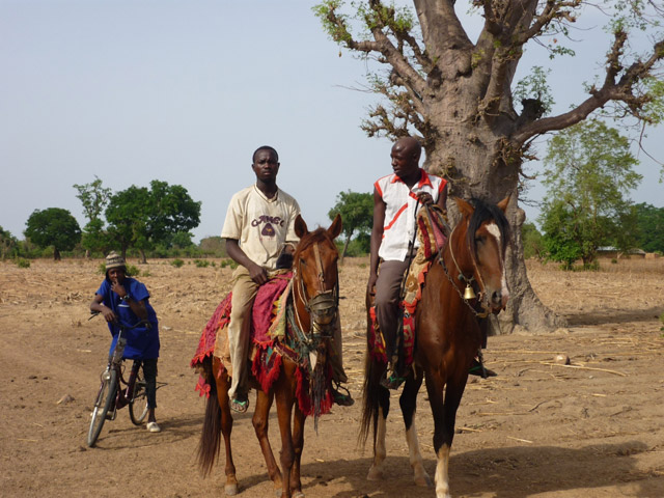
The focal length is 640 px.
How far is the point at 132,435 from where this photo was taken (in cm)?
754

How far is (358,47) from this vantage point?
14.1 meters

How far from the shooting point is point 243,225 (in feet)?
18.9

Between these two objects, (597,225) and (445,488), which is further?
(597,225)

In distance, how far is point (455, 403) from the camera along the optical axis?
203 inches

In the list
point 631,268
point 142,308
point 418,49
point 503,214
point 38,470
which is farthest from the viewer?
point 631,268

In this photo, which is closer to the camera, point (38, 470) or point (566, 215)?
point (38, 470)

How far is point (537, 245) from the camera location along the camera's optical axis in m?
47.6

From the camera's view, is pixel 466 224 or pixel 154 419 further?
pixel 154 419

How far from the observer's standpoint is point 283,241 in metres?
5.82

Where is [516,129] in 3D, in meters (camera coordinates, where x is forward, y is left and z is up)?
(13.68, -3.91, 2.55)

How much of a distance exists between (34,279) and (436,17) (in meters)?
19.3

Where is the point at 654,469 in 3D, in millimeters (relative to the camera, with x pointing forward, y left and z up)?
(5637, -2821, -1931)

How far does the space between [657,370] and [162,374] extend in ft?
25.6

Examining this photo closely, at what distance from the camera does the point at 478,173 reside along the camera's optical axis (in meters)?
13.2

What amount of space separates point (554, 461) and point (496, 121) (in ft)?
28.8

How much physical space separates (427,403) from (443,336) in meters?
3.78

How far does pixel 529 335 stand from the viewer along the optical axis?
13.4 m

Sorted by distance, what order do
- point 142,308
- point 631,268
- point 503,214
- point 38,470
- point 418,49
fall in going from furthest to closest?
point 631,268
point 418,49
point 142,308
point 38,470
point 503,214

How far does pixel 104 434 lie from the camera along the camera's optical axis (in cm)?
755

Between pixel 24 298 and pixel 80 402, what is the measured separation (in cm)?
1280

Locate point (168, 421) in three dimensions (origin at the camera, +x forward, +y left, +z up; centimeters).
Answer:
(814, 207, -218)

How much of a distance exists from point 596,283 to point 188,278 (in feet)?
52.9
